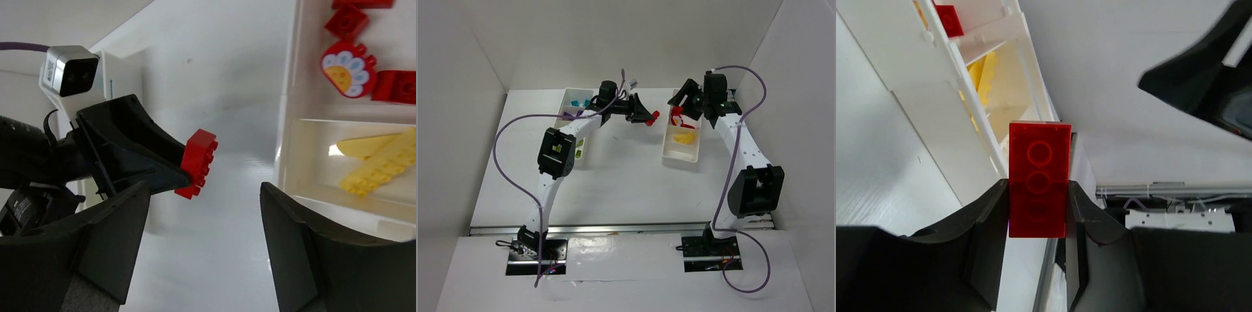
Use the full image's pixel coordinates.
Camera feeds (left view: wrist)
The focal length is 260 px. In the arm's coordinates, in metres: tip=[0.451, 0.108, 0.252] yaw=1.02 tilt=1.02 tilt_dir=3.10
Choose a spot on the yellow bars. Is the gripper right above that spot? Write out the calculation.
Yellow bars: at (383, 170)
Spot straight below the gripper: (320, 164)
Offset right in the image ≈ 0.072 m
Offset up in the image ≈ -0.002 m
Image right, in the arm's axes = (cos(yaw), sin(yaw)) = (cos(1.02), sin(1.02)) = (0.523, 0.852)
Image up, in the arm's axes = (-sin(yaw), cos(yaw)) = (-0.852, 0.523)
Move = offset right × image right + offset up × image up = 0.072 × (0.523, 0.852) + (-0.002) × (-0.852, 0.523) = (0.039, 0.060) m
Goal = tip + move = (0.451, 0.108) + (0.039, 0.060) = (0.490, 0.168) m
Distance to move = √(0.039² + 0.060²) = 0.072 m
Lined up (within 0.02 m)? 0.072 ≥ 0.02, so no
